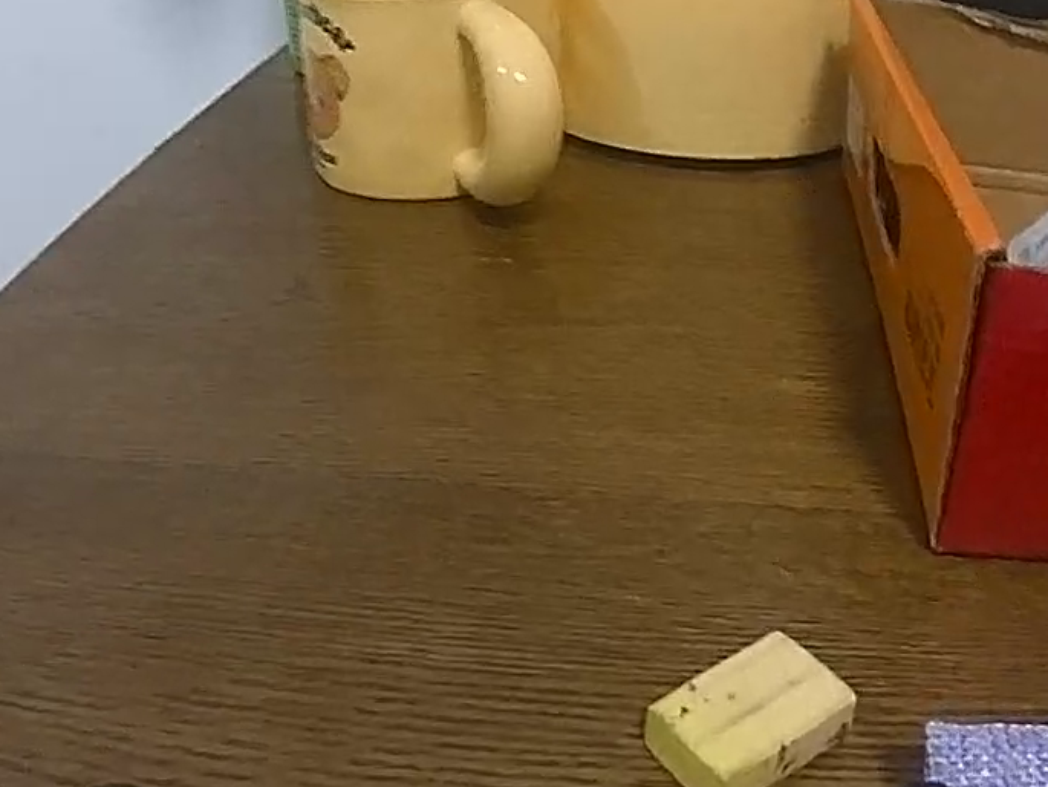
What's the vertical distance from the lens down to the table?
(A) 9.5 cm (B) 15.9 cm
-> B
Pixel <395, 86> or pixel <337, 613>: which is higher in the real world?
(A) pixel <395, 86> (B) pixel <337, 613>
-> A
